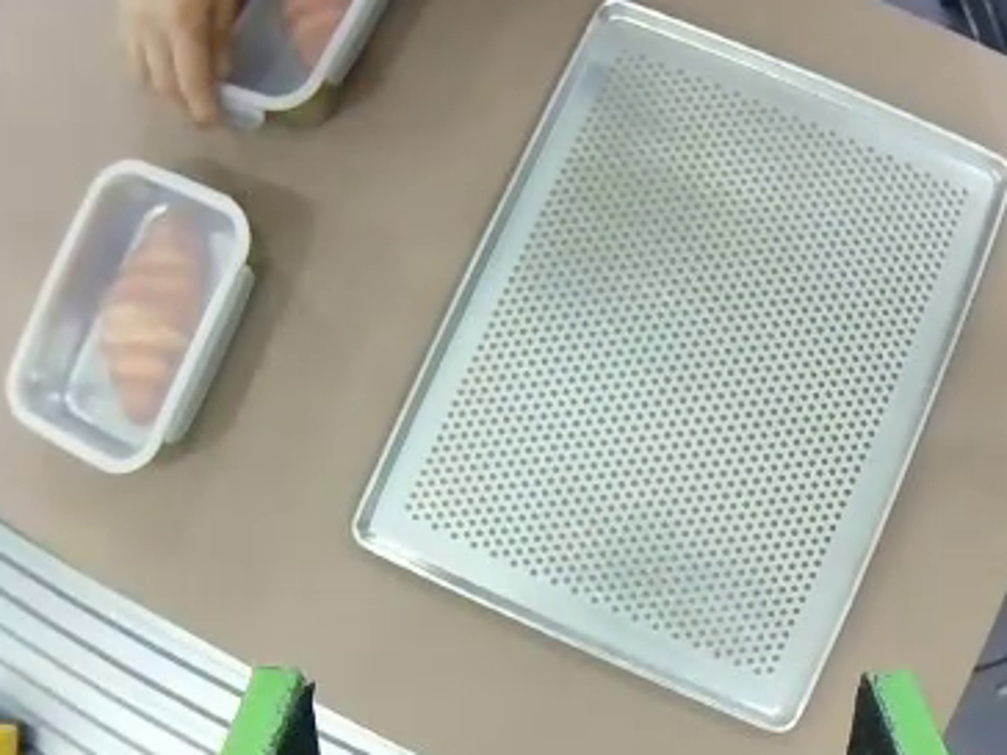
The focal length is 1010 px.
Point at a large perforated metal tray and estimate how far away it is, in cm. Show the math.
Location: (712, 347)
Opposite edges: (566, 643), (817, 77)
Size in pixels = sqrt((817 - 566)**2 + (643 - 77)**2) = 619 px
Actual size ~ 40.9 cm
Distance = focal length * actual size / size in pixels = 1010 * 40.9 / 619 = 66.7 cm
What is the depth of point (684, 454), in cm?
63.0
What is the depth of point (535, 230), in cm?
65.2
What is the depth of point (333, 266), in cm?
66.0
